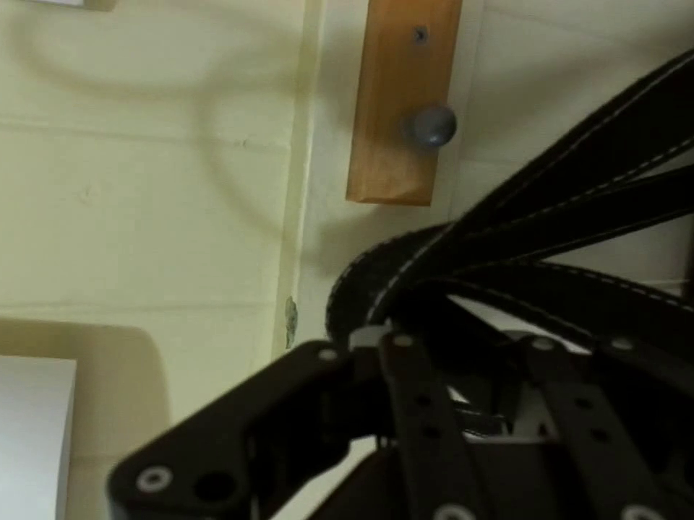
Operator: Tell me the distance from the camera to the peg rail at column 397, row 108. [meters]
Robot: 0.253
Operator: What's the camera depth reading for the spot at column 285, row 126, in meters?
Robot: 0.266
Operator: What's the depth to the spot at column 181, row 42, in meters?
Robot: 0.237
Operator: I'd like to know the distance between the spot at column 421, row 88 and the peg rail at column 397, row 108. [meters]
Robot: 0.016
